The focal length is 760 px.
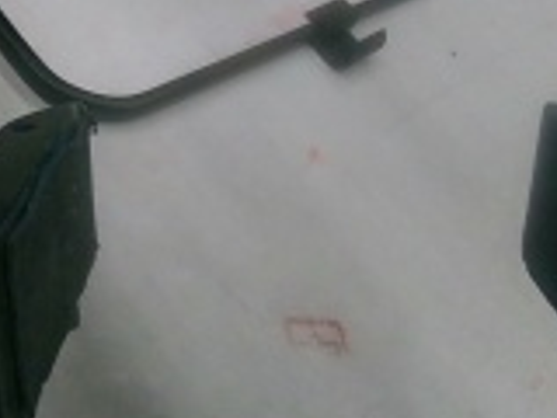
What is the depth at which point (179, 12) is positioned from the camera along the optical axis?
0.184 m

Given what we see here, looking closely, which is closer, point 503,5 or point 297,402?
point 297,402

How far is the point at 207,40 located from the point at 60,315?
0.112m

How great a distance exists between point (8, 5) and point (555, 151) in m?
0.120

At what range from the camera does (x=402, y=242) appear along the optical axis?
183 millimetres

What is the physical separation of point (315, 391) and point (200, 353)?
0.96 inches

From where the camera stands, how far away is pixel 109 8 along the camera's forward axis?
174 millimetres

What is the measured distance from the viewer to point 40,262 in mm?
77

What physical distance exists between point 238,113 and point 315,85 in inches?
1.08

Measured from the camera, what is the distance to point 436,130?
21.0 cm

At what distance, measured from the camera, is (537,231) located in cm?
10.4

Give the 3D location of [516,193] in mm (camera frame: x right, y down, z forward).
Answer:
(66, -5, 212)

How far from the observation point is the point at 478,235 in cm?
19.7

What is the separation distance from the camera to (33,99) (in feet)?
0.509

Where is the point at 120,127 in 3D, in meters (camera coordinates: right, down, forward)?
(-0.034, -0.018, 0.161)

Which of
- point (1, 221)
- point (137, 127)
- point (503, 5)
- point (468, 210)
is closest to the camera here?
point (1, 221)

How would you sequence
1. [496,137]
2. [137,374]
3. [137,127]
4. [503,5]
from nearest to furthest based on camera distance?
[137,374]
[137,127]
[496,137]
[503,5]

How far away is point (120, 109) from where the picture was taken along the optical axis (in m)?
0.163

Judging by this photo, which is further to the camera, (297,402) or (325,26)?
(325,26)

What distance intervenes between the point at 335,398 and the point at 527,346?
0.186 ft

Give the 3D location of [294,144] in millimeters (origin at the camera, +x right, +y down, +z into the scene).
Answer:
(4, -16, 183)

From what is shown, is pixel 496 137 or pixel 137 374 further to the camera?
pixel 496 137

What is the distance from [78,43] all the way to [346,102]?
72mm
